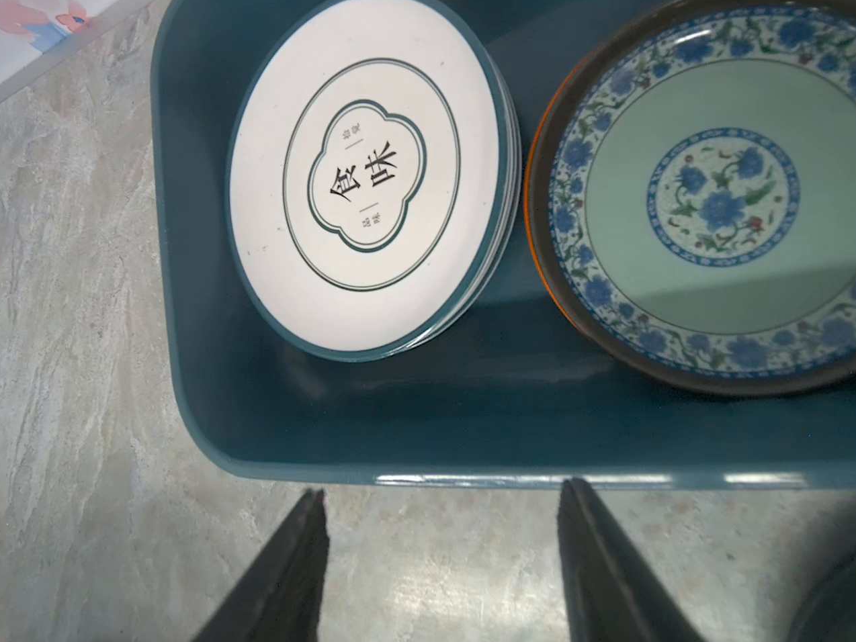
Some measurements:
Question: Does the blue floral plate at 745,186 come before or after the image centre in a left-to-right scan?
Answer: after

Question: Dragging the blue floral plate at 745,186 to the left in the image: toward the centre or away from the centre?
Answer: toward the centre

